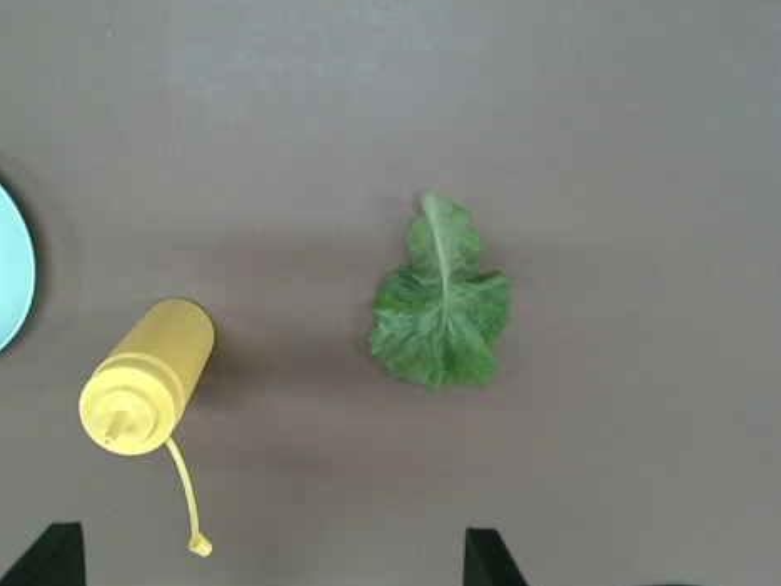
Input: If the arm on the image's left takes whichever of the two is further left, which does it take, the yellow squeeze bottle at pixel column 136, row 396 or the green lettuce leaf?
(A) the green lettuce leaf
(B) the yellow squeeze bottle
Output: (B)
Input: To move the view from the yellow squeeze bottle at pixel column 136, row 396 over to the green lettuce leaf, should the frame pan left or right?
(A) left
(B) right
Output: (B)
